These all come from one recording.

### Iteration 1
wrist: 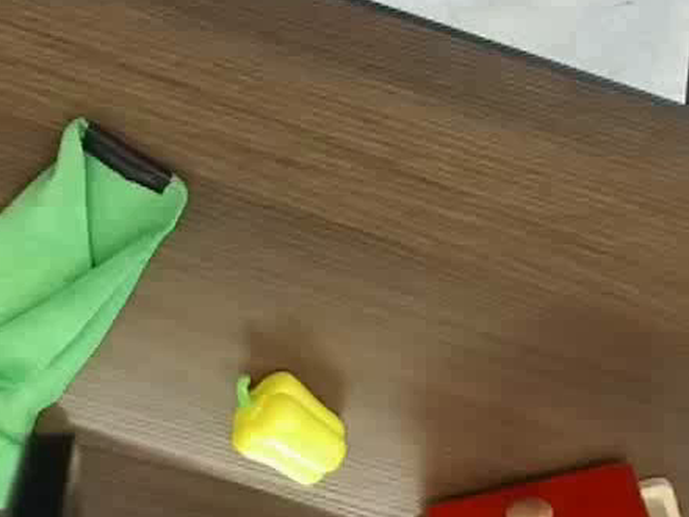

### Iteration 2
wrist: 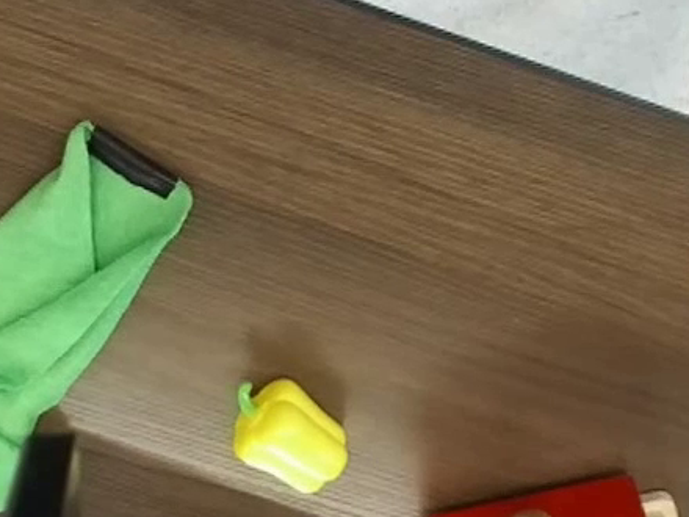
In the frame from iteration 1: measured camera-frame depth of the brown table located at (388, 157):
566 millimetres
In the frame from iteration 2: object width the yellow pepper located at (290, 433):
49 millimetres
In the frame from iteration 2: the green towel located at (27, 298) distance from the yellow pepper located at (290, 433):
160 millimetres
